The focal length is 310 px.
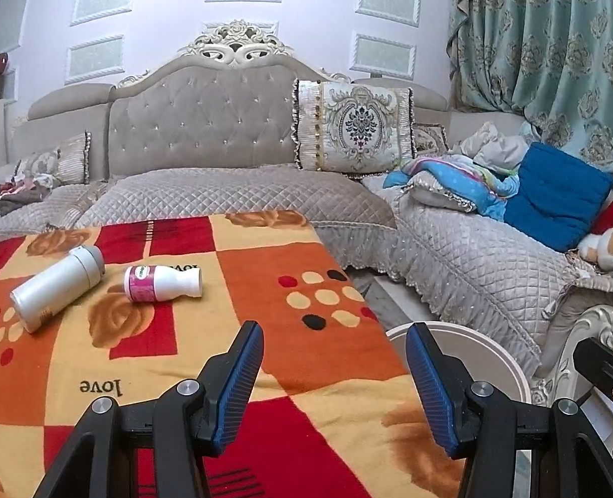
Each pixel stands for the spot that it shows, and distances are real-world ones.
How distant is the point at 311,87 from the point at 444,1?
1454mm

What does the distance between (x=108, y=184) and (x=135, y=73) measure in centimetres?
73.6

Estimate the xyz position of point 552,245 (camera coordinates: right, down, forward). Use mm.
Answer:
(857, -17, 835)

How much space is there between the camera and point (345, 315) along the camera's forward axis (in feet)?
1.274

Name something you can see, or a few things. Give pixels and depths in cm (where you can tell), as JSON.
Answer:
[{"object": "grey quilted corner sofa", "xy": [479, 254], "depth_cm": 86.0}, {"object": "small pink-and-white bottle", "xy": [161, 282], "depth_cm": 37.4}, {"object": "patterned blanket", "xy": [148, 379], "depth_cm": 27.4}, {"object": "blue pillow", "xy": [557, 196], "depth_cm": 89.0}, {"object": "larger white cylinder bottle", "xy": [58, 287]}]

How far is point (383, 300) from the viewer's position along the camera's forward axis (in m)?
1.257

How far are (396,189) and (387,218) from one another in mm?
205

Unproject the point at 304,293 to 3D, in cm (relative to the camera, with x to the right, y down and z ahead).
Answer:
(-0.2, 6.1, 42.9)

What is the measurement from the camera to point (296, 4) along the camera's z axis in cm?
152.1

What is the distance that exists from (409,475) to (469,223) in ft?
3.213

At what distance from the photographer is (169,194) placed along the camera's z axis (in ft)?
3.840

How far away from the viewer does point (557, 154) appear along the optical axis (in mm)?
923

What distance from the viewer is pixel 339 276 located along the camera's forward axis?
1.557ft

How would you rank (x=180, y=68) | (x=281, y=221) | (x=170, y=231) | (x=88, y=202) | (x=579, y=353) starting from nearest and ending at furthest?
(x=579, y=353), (x=170, y=231), (x=281, y=221), (x=88, y=202), (x=180, y=68)

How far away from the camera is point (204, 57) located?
1496mm

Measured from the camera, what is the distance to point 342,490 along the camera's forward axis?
18.5 centimetres

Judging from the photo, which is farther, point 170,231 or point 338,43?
point 338,43

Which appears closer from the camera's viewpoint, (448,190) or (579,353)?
(579,353)
